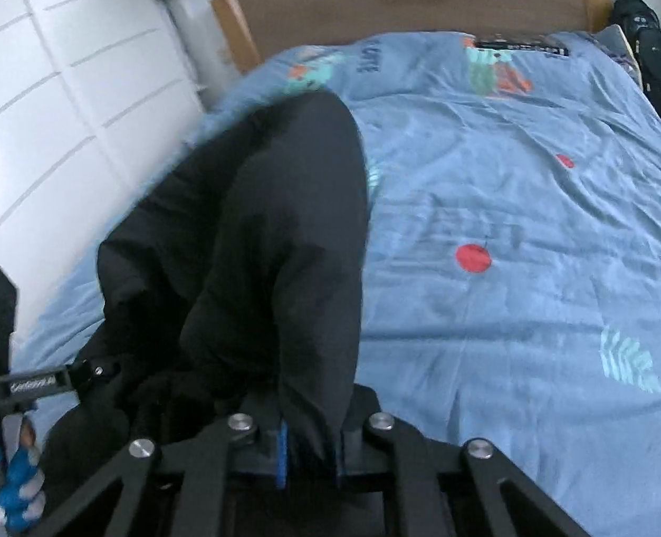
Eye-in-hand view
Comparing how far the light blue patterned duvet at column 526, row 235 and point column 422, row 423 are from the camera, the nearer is point column 422, row 423.
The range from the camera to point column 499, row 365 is 24 centimetres.
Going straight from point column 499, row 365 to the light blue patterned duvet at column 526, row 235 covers 17 centimetres.
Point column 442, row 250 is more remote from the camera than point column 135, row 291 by 18 centimetres.
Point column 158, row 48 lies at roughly 105 centimetres from the camera.
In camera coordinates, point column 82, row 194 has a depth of 83 centimetres.
